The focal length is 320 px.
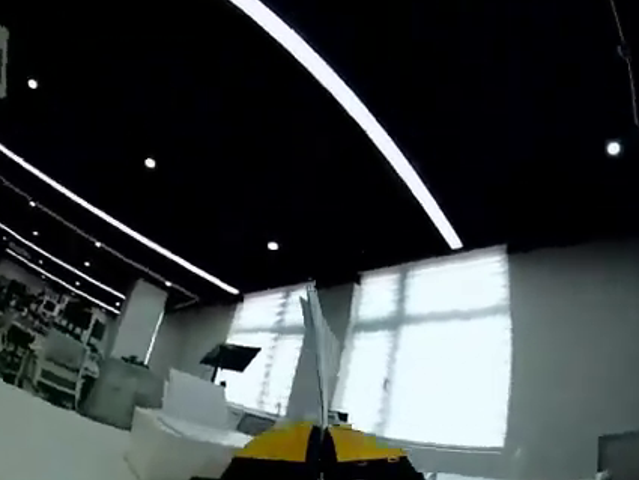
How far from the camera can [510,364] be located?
2035 millimetres

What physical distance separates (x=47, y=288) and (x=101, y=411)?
5427 millimetres

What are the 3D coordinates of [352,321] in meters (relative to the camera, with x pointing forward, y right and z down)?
(3.368, 0.365, 0.880)

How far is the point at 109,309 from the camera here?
17.653 feet

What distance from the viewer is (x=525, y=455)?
151.8 centimetres

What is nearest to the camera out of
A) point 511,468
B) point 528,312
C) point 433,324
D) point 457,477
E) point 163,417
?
point 163,417

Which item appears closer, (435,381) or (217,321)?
(435,381)

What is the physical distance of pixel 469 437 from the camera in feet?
6.211

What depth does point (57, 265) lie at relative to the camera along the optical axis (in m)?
4.720

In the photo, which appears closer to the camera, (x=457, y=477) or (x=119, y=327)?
(x=457, y=477)

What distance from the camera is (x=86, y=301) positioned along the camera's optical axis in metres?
5.124

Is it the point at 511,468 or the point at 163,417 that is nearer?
the point at 163,417

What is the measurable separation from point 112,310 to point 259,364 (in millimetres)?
3789

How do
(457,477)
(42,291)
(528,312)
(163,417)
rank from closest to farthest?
(163,417) < (457,477) < (528,312) < (42,291)

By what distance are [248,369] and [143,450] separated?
3.877 metres

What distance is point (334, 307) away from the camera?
3.624 m

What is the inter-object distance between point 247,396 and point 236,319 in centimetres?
141.6

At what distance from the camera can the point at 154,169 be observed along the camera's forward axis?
10.242 feet

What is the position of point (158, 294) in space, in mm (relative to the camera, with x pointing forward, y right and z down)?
(5368, -3037, 953)

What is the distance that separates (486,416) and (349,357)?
5.138 feet

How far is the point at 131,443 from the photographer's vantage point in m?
0.531

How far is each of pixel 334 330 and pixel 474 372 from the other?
1.653 meters

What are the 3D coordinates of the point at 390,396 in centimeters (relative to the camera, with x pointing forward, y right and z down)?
(256.6, 65.1, 139.7)
